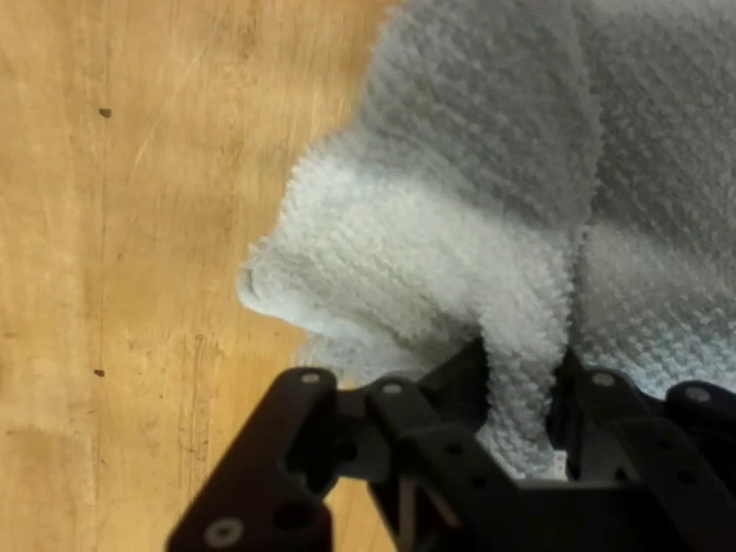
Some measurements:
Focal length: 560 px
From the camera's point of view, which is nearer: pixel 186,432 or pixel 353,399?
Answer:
Between pixel 186,432 and pixel 353,399, the one closer to the camera is pixel 353,399.
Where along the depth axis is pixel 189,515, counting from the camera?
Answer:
The range from the camera to pixel 189,515 is 0.09m.
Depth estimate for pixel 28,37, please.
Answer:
From the viewpoint of this photo, pixel 28,37 is 0.30m away.
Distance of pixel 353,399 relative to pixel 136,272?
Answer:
The real-world distance between pixel 136,272 and pixel 353,399 is approximately 0.25m.
